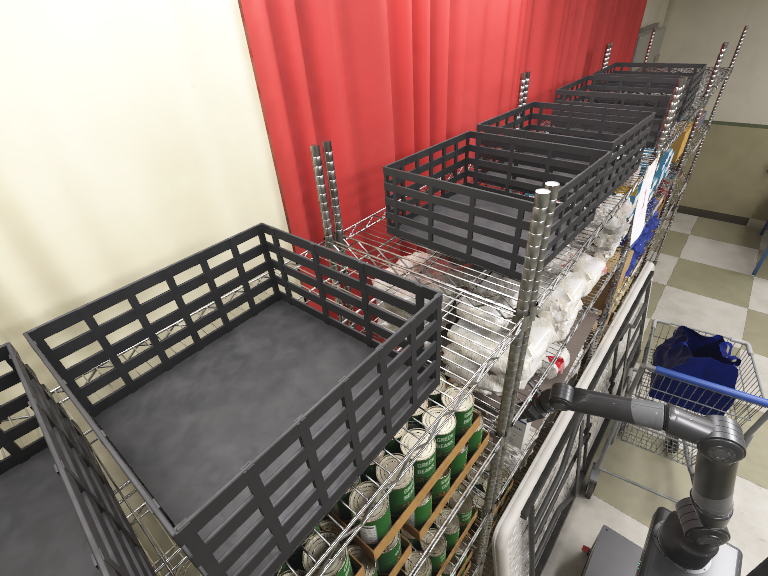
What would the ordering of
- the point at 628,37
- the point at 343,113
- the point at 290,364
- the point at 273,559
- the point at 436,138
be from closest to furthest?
the point at 273,559, the point at 290,364, the point at 343,113, the point at 436,138, the point at 628,37

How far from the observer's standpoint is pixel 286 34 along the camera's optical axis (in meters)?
1.00

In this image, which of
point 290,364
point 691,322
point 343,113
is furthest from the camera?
point 691,322

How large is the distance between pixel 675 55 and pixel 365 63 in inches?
201.09

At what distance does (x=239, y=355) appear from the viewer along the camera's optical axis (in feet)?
2.58

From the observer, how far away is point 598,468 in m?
2.26

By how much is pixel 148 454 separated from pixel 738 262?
5491 mm

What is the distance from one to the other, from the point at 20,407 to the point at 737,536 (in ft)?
10.21

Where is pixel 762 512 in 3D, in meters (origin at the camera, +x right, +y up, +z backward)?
(2.118, -1.256, -2.228)

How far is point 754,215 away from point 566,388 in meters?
5.30

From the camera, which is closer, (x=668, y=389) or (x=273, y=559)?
(x=273, y=559)

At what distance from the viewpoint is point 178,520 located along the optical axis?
533 mm

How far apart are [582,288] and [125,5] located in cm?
140.6

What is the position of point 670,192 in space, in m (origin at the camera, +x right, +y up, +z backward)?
(1.916, 0.639, -2.664)

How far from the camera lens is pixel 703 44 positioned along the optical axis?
433.0 centimetres

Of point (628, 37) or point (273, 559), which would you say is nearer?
point (273, 559)

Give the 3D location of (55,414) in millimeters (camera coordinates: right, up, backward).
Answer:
(-458, -176, -555)

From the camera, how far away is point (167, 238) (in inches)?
37.77

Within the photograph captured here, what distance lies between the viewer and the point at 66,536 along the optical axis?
1.722 ft

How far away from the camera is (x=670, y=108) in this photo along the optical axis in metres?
1.49

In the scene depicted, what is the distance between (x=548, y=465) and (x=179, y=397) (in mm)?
1589

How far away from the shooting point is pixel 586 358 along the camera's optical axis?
7.680 feet

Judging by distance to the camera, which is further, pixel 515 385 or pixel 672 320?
pixel 672 320
